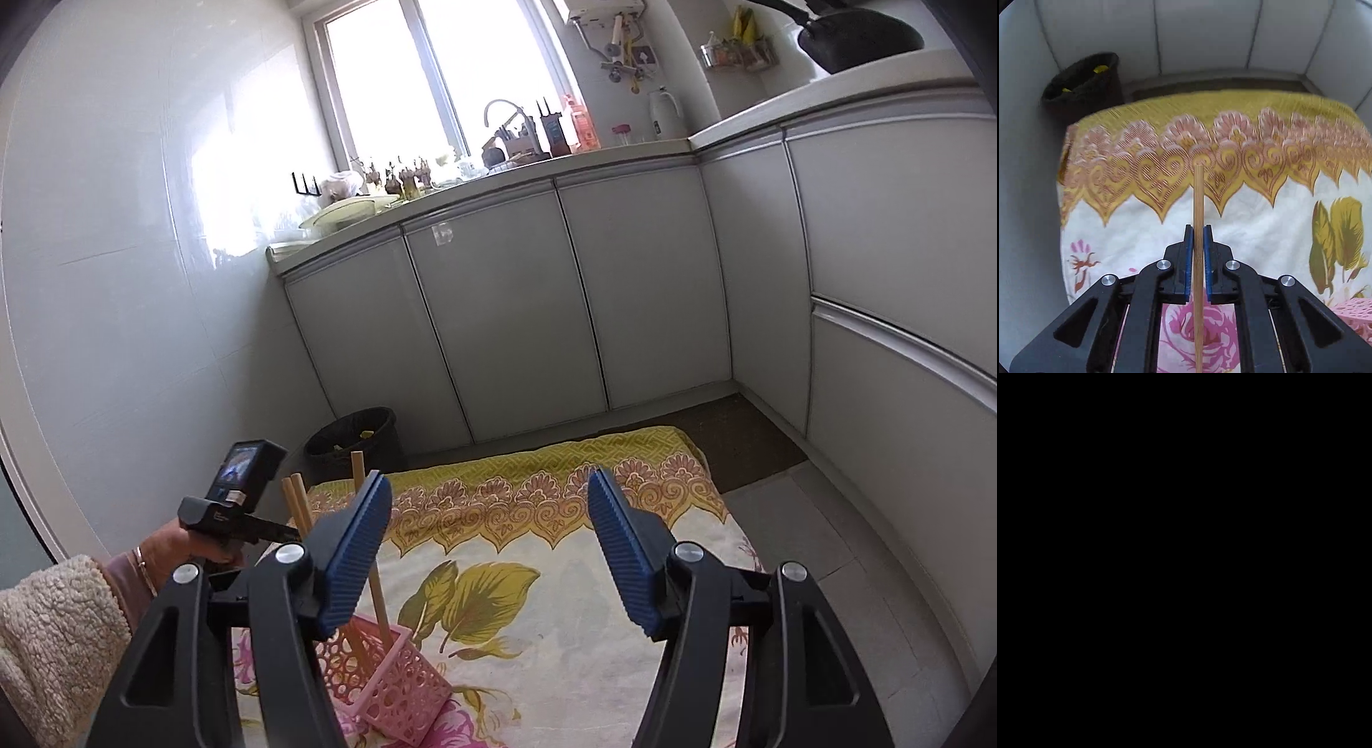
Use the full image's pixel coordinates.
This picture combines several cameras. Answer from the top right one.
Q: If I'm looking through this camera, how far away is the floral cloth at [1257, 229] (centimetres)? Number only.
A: 17.6
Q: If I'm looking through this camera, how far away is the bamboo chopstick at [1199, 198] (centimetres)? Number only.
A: 13.0
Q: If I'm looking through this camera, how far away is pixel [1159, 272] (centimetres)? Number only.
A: 6.4
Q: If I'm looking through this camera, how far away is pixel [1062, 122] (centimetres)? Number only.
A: 49.2
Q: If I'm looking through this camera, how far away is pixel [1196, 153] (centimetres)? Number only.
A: 20.7
